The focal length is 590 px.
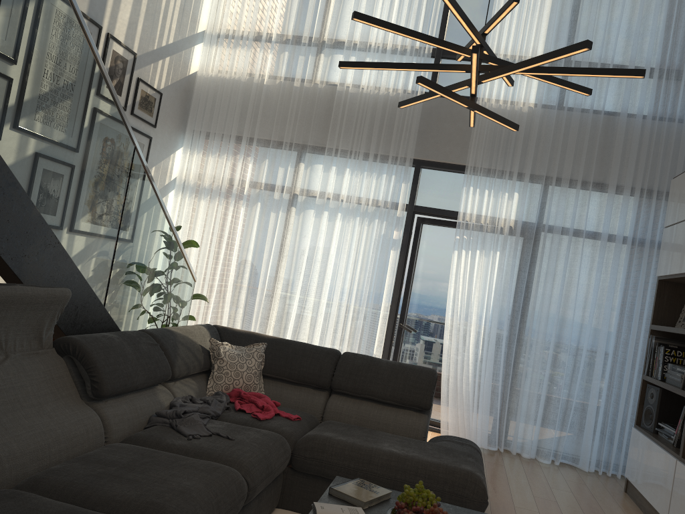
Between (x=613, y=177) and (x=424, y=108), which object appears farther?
(x=424, y=108)

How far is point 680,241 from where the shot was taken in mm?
4248

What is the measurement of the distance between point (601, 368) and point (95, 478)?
166 inches

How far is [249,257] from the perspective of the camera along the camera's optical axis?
5.84 metres

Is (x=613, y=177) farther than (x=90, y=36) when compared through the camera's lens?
Yes

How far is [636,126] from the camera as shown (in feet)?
16.7

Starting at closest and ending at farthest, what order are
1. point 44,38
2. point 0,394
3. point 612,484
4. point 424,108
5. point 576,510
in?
point 0,394 < point 44,38 < point 576,510 < point 612,484 < point 424,108

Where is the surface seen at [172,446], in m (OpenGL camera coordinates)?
(-0.73, -0.82, -2.57)

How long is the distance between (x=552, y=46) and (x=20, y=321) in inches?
192

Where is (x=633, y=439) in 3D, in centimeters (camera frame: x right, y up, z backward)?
(223, -140, -456)

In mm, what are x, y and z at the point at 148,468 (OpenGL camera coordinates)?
(-726, -791, -2217)

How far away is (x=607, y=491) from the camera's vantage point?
4527mm

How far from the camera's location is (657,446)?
402 cm

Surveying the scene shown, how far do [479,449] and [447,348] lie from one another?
1.57 m

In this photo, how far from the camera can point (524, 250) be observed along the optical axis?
5.18m

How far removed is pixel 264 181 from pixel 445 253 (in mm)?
1892

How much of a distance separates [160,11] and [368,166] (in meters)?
2.32

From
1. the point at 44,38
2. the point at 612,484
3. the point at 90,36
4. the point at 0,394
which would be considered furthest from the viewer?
the point at 612,484

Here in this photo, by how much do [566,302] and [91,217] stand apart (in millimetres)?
3894

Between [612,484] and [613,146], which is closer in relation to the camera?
[612,484]

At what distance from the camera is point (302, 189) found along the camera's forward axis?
5.65 m

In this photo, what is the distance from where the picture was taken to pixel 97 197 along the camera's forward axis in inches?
119

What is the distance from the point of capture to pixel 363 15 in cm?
219
